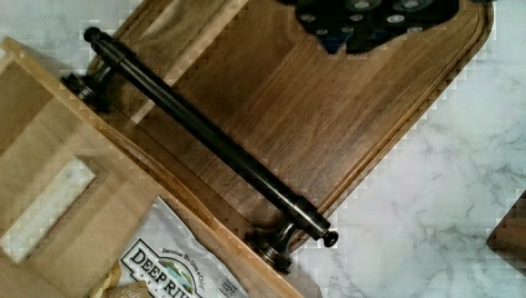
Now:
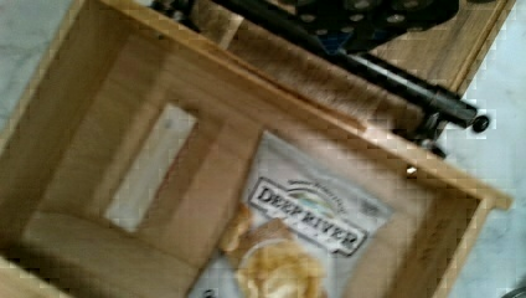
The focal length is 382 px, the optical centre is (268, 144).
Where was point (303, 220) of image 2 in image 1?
[164, 288]
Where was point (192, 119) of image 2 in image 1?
[92, 175]
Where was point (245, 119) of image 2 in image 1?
[145, 179]
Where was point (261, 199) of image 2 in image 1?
[133, 260]
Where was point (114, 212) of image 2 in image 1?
[6, 242]
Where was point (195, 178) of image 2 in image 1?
[90, 222]
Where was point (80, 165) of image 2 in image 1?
out of view
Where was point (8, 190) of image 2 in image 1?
out of view
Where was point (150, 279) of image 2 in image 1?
out of view
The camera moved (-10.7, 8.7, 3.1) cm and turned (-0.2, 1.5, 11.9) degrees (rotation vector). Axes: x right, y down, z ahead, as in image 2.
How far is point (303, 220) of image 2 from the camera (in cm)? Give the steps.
Same point in image 1: (164, 288)
Lens distortion: small
Without the rotation = (164, 288) rotated by (0.2, -1.5, -11.9) degrees = (185, 307)
Disparity in x = 185 − 303 = -118 px
Pixels from centre = 185 − 268 = -83 px
Depth = (focal length × move right − pixels from centre × move ahead) / disparity = (382 × (-10.7) − (-83) × 3.1) / (-118) = (-4087.4 − (-257.3)) / (-118) = -3830.1 / (-118) = 32.5 cm
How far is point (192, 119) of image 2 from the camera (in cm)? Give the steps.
Same point in image 1: (92, 175)
Lens distortion: small
Without the rotation = (92, 175) rotated by (0.2, -1.5, -11.9) degrees = (90, 211)
Disparity in x = 90 − 192 = -102 px
Pixels from centre = 90 − 268 = -178 px
Depth = (focal length × move right − pixels from centre × move ahead) / disparity = (382 × (-10.7) − (-178) × 3.1) / (-102) = (-4087.4 − (-551.8)) / (-102) = -3535.6 / (-102) = 34.7 cm
